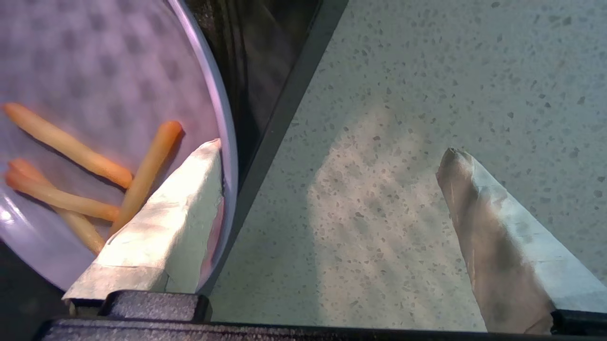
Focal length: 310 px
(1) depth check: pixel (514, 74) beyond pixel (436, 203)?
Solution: no
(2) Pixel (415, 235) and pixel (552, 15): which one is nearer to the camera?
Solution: pixel (552, 15)
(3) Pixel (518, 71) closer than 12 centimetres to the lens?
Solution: no
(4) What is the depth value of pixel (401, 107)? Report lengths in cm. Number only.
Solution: 17.3
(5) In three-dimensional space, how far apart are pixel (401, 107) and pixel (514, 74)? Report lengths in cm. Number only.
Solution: 5.6
